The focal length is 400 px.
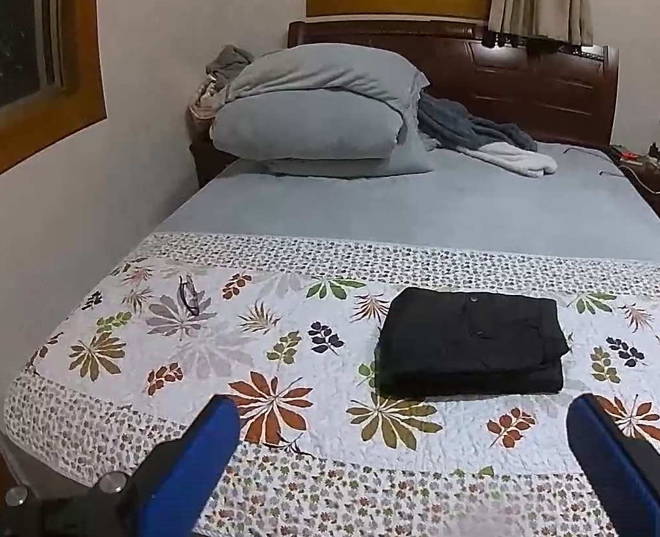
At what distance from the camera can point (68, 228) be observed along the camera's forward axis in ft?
4.45

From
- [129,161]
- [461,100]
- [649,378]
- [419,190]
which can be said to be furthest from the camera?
[461,100]

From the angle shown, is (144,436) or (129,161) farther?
(129,161)

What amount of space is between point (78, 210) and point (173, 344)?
1040mm

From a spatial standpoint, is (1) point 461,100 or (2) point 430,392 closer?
(2) point 430,392

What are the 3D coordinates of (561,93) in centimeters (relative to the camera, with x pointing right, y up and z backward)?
(118.1, 95.9, -173.5)

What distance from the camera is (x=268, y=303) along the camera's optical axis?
0.87 metres

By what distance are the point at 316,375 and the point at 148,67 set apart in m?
1.75

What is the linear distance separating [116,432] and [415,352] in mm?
529

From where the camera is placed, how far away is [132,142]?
167.5 centimetres

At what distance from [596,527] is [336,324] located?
60.5 cm

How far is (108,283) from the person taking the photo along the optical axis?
945mm

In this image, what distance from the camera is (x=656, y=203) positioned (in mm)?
1614

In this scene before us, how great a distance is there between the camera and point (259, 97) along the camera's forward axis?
137.4 cm

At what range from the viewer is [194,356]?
725mm

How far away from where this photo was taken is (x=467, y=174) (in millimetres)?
1429

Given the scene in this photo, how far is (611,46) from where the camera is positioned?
5.132 ft

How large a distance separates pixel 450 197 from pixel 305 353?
0.80m

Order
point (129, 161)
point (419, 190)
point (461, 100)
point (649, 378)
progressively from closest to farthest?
point (649, 378)
point (419, 190)
point (129, 161)
point (461, 100)

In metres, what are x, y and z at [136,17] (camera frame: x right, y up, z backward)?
(-0.960, 1.149, -1.447)

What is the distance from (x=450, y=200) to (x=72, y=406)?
119.6 cm

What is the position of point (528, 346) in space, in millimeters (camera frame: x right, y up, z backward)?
(331, -132, -608)

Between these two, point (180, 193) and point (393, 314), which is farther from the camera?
point (180, 193)
